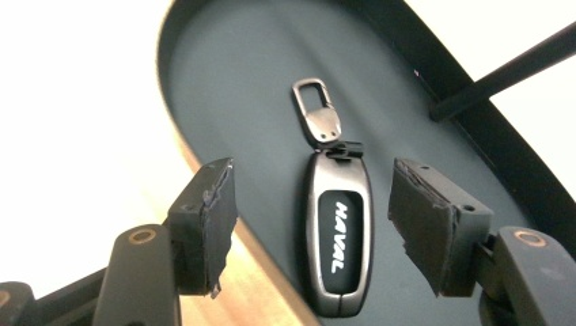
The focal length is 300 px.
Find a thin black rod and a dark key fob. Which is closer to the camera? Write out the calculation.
Thin black rod: pixel (554, 49), depth ≈ 12.7 cm
Dark key fob: pixel (338, 211), depth ≈ 16.2 cm
Depths: 12.7 < 16.2
Answer: thin black rod
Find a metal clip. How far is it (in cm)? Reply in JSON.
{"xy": [322, 128], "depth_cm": 18.2}
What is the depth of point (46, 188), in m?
0.16
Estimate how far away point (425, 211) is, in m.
0.08
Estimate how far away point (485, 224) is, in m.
0.07
